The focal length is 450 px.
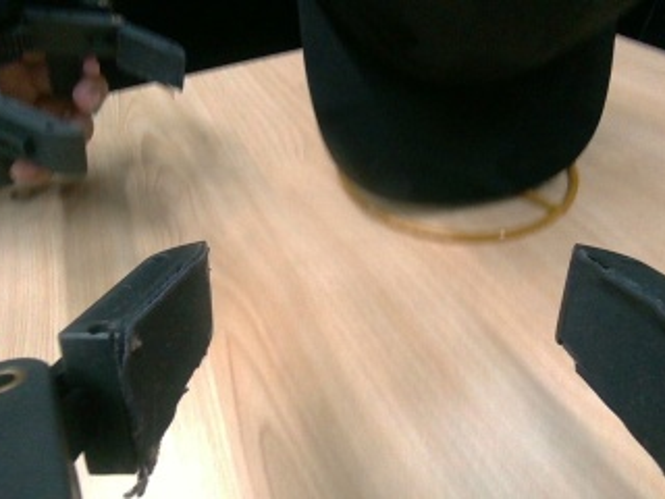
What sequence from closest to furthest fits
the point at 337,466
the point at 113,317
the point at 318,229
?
the point at 113,317
the point at 337,466
the point at 318,229

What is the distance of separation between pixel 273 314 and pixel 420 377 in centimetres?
7.6

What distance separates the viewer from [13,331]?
0.724 ft

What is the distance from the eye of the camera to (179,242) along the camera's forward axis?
0.263 meters

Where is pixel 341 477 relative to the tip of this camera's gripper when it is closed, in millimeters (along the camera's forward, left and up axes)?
(54, 7, -78)

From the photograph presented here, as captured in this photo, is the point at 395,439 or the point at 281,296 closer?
the point at 395,439

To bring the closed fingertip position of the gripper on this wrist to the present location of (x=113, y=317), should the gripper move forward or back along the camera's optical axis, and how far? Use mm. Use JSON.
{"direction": "back", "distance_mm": 46}

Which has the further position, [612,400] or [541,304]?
[541,304]

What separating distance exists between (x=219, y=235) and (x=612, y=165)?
0.262 meters

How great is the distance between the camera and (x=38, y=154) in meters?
0.190

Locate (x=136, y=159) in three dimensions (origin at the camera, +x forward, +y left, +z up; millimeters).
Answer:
(330, 143, 66)

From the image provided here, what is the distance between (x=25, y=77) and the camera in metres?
0.263

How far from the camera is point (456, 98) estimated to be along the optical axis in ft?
0.802

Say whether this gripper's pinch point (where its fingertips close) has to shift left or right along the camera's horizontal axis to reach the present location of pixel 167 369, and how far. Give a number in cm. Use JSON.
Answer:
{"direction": "left", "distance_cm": 3.9}

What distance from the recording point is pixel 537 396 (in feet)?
0.608

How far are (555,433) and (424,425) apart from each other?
51 millimetres

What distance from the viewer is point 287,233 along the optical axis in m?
0.264

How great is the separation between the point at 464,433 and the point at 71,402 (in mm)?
151

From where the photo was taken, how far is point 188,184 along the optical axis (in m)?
0.305

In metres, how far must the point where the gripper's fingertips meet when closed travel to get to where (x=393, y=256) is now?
0.137

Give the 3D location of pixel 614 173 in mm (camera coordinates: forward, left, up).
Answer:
(294, -187, 50)

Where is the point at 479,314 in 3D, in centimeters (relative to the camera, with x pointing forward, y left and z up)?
(21.6, -7.1, -3.2)

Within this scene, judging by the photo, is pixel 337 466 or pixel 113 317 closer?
pixel 113 317

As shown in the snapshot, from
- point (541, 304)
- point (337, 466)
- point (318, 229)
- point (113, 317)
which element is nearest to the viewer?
point (113, 317)

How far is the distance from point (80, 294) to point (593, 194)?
30.3 cm

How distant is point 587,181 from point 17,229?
1.175 feet

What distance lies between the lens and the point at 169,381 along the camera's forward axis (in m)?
0.077
